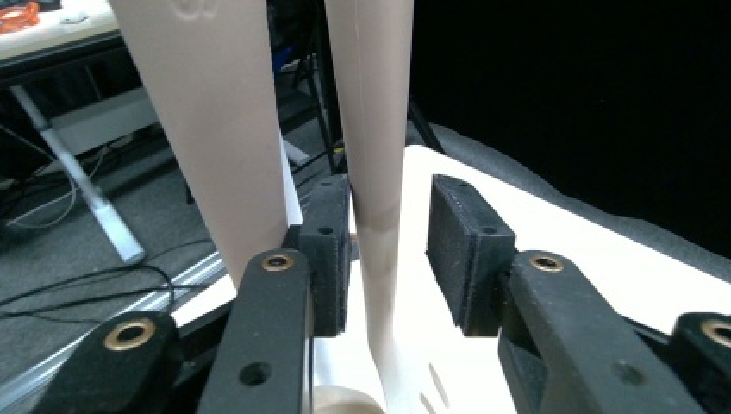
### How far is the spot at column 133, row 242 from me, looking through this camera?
132.9 centimetres

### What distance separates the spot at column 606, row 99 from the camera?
116.8 centimetres

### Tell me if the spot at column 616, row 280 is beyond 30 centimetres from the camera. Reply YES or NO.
YES

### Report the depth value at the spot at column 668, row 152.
113.5 centimetres

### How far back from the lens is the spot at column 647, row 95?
108.5 centimetres

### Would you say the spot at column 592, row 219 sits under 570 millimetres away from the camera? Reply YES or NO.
NO

